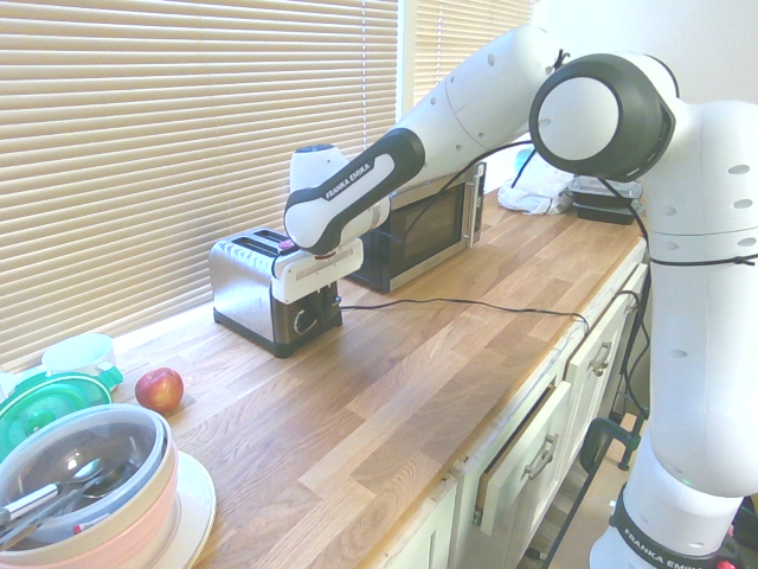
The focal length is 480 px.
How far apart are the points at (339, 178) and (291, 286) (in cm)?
26.4
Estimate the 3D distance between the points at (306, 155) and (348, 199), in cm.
16.9
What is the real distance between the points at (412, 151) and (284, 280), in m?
0.347
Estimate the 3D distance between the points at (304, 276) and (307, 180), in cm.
17.1
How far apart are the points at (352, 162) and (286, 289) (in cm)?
29.1
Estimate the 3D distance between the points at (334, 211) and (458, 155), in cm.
17.9
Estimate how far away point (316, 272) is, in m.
0.857
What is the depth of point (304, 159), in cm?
75.0
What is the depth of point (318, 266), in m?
0.858
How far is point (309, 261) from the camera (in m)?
0.834
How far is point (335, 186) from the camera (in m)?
0.628
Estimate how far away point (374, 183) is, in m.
0.598
